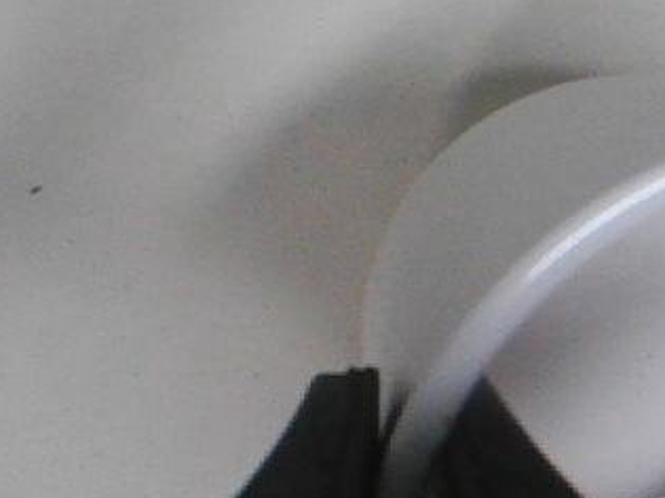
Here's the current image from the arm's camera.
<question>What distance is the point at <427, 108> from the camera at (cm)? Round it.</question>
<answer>The depth is 19 centimetres.</answer>
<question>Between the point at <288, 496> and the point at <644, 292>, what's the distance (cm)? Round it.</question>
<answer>Straight line: 10 centimetres.</answer>
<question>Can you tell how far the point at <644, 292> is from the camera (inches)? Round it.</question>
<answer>I'd estimate 7 inches.</answer>
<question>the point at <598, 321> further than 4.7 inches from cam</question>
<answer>Yep</answer>
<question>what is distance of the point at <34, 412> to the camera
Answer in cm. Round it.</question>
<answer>Somewhere near 19 centimetres.</answer>
